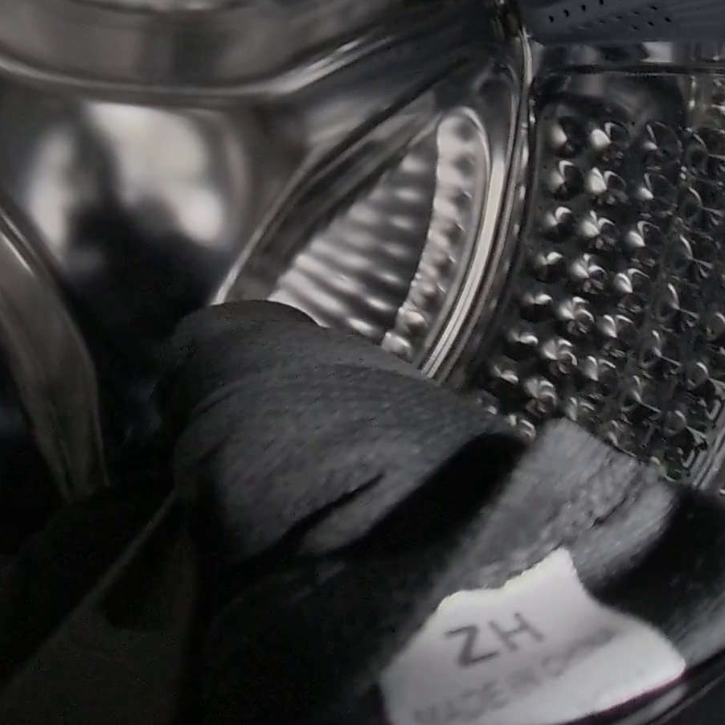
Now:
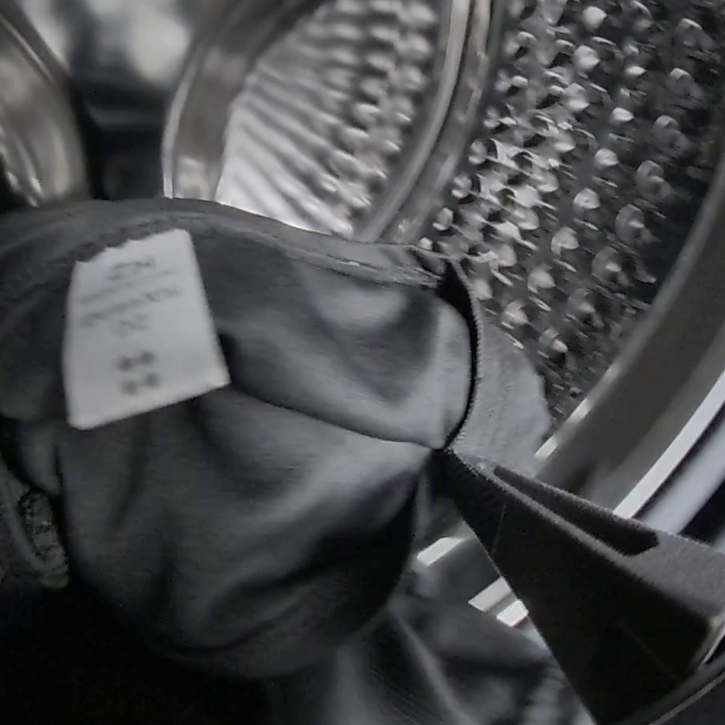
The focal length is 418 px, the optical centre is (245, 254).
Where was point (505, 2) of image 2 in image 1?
[544, 173]
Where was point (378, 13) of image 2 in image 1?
[414, 191]
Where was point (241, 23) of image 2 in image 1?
[276, 228]
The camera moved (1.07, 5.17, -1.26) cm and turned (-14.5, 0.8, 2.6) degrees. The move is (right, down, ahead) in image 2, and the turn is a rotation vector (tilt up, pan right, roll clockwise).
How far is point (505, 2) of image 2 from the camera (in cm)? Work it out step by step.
Same point in image 1: (544, 173)
Lens distortion: too large to triangulate
Depth by eye ≈ 22.1 cm
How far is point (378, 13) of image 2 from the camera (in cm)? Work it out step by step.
Same point in image 1: (414, 191)
Lens distortion: too large to triangulate
Depth by eye ≈ 23.4 cm
